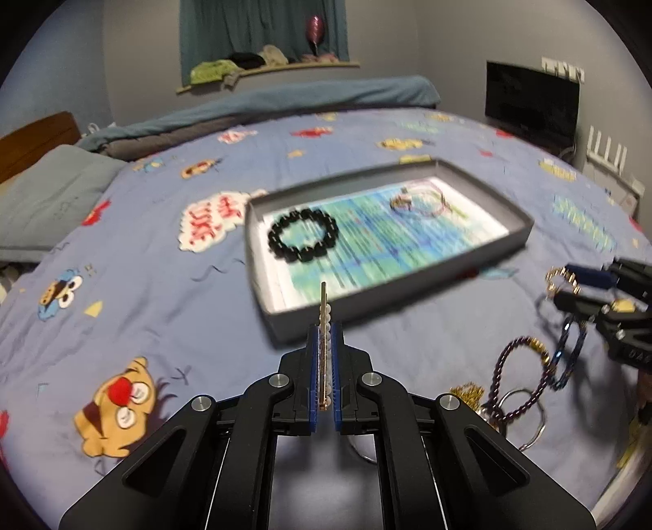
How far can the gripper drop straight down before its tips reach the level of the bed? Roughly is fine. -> 45 millimetres.
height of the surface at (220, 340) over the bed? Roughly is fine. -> 0 millimetres.
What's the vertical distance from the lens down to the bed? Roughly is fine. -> 160 millimetres.
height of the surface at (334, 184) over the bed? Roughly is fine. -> 20 millimetres.
